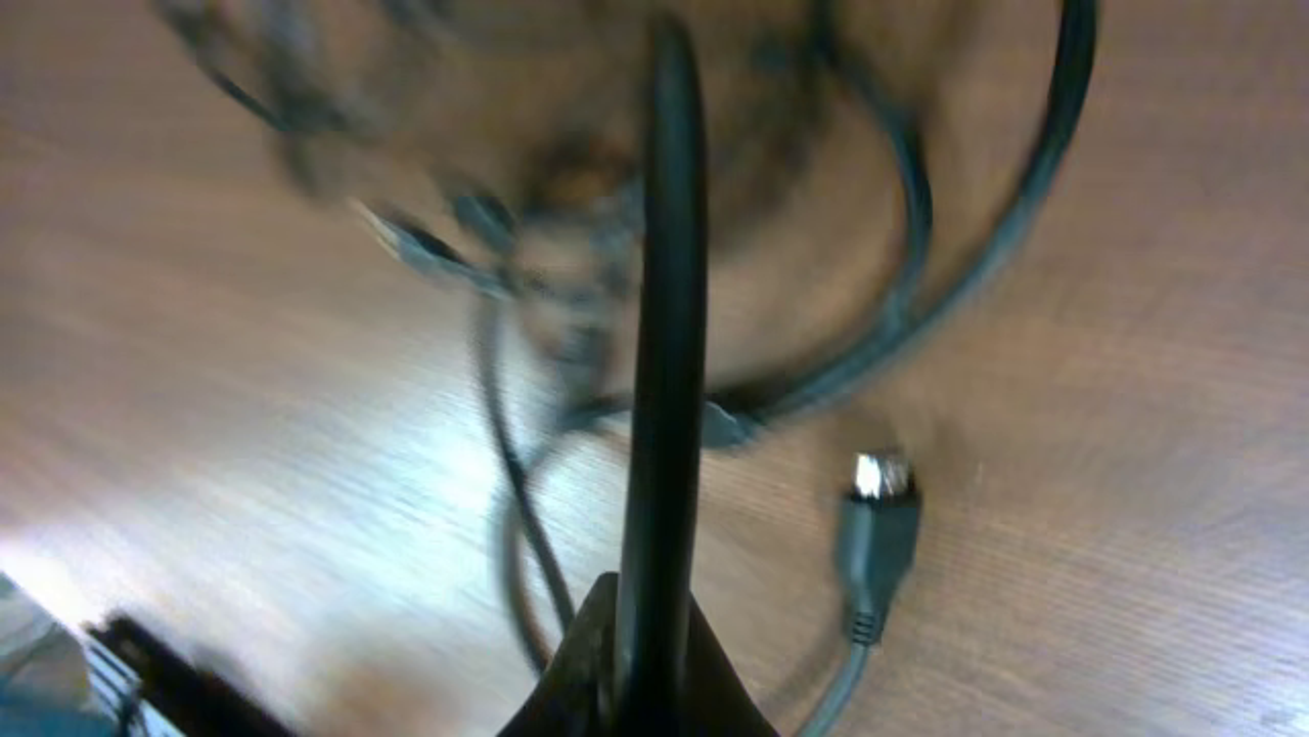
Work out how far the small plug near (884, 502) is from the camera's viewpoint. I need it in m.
I'd say 0.168 m.
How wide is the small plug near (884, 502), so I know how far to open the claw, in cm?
It's about 1.9 cm across.
